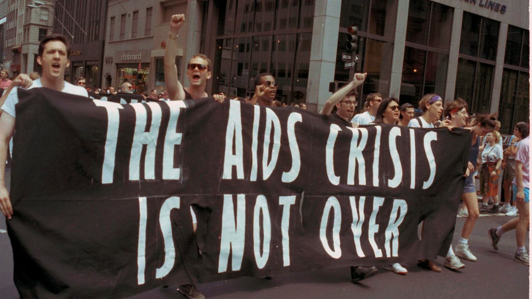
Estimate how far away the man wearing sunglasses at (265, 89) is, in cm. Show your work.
Opposite edges: (269, 72), (260, 105)
Physical span ~ 32.9 cm
Apparent span = sqrt((269 - 260)**2 + (105 - 72)**2) = 34 px
Focal length ~ 550 px
Depth = focal length * physical span / apparent span = 550 * 32.9 / 34 = 532.2 cm
